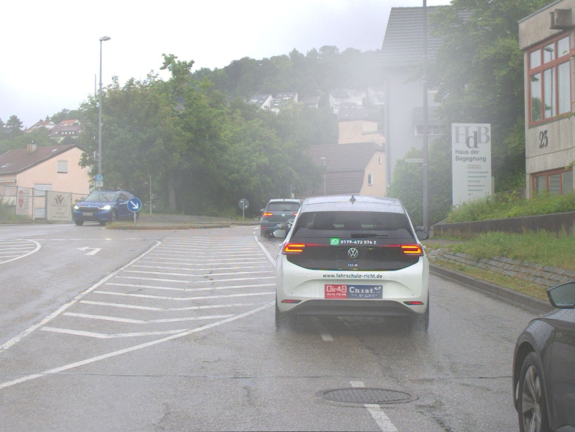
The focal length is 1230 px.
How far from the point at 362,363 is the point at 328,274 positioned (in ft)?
3.31

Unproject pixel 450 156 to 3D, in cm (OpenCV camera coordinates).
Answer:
(665, -243, 5020)

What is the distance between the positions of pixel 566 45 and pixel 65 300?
23.4 metres

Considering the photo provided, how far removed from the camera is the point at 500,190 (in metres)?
40.7

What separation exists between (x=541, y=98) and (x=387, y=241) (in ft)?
89.3

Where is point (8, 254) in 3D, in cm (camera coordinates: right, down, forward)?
(-682, 93, 3009)

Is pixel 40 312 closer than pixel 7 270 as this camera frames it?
Yes

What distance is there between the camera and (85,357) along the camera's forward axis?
1174 cm

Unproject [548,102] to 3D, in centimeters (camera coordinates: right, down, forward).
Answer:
(889, -382, 4191)

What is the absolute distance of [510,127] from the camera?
145 feet

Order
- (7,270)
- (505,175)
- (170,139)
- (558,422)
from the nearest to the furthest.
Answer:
(558,422) → (7,270) → (505,175) → (170,139)

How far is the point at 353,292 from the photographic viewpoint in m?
13.2

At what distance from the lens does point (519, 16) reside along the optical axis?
43.7 metres

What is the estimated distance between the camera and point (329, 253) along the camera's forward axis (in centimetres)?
1338

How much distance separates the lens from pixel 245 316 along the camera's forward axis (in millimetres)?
15699

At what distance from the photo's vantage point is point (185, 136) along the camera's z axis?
235 ft

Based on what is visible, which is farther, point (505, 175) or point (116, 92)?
point (116, 92)

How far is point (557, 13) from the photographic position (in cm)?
3738

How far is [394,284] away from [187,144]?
58207 mm

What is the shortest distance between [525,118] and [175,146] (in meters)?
29.9

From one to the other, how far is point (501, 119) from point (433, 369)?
33.9 metres

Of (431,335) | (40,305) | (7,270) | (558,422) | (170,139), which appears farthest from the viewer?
(170,139)
